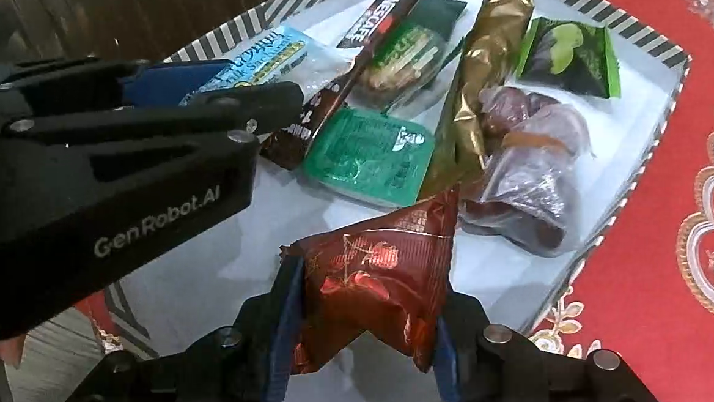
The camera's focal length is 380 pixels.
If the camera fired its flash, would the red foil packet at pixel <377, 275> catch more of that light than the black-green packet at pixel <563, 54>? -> Yes.
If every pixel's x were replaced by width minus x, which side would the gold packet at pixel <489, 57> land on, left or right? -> Left.
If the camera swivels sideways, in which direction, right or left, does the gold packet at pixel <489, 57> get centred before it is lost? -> Right.
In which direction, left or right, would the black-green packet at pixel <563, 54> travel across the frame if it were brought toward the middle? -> Left.
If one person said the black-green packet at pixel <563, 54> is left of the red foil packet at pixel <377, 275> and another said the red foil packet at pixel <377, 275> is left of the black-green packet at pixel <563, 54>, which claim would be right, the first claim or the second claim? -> The second claim.
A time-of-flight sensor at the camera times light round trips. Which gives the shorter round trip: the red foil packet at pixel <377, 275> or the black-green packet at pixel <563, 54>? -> The red foil packet.
